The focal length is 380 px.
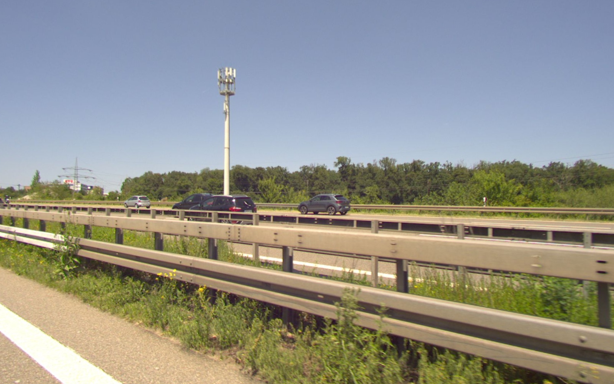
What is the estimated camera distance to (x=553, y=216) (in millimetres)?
23159

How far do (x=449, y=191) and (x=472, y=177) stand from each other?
217cm

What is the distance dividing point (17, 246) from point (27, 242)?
1.12 m

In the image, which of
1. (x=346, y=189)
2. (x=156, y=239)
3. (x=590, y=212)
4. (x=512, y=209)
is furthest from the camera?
(x=346, y=189)

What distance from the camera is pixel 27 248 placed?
889 cm

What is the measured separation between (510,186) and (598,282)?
28.5 m

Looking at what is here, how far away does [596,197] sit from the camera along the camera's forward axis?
25.6 metres

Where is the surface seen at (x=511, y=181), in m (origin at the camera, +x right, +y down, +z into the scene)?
(14.41, -0.75, 28.19)

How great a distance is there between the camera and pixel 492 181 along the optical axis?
29004mm

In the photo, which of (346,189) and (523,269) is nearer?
(523,269)

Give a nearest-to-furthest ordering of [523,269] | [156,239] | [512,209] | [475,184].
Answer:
[523,269] < [156,239] < [512,209] < [475,184]

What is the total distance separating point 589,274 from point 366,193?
33113 mm

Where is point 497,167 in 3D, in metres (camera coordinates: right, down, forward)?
(13.57, -1.69, 28.36)

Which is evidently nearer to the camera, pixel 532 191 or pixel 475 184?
pixel 532 191

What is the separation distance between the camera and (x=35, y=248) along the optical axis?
8931mm

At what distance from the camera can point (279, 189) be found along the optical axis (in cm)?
4424

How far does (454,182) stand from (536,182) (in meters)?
6.41

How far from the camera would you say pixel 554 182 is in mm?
26946

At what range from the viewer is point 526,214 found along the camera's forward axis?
2729 centimetres

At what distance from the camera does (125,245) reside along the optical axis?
9.65m

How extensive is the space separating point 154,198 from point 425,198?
29.5 m

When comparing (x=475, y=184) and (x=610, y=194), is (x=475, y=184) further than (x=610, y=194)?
Yes

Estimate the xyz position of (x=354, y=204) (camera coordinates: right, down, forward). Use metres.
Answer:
(3.28, 0.85, 26.94)
